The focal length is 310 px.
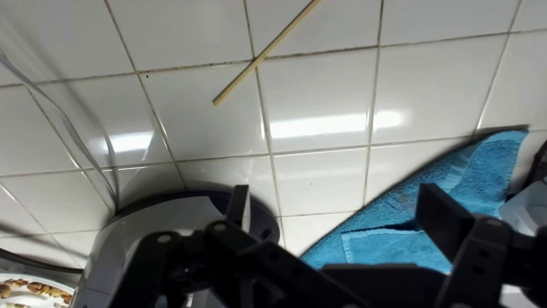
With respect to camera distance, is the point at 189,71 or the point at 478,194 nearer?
the point at 189,71

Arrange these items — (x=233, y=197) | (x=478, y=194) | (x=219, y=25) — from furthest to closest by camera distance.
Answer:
(x=478, y=194)
(x=219, y=25)
(x=233, y=197)

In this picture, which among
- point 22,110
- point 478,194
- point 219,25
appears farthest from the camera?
point 478,194

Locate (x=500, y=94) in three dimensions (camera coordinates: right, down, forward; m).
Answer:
(0.219, -0.060, 0.306)

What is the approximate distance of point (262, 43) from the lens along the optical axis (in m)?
0.273

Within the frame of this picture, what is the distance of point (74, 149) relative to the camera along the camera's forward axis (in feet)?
1.143

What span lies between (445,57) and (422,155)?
11.4 centimetres

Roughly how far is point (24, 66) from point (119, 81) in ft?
0.272

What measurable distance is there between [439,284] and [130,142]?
33.1cm

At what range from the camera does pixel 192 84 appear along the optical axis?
29.8cm

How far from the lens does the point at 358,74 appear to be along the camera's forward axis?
0.292 m

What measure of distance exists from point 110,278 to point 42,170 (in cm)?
15.3

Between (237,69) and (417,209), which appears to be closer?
(417,209)

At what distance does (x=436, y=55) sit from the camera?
280 mm

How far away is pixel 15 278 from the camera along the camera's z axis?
474 mm

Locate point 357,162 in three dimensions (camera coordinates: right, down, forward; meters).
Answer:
(0.094, 0.007, 0.361)

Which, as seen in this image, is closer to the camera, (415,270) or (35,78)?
(415,270)

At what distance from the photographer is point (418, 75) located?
293mm

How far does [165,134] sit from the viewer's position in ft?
1.100

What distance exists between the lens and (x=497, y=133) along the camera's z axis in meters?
0.331

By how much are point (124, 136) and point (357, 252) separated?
0.345m

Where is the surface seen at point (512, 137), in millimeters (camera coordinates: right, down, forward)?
(251, -20, 334)

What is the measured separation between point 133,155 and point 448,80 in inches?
13.23
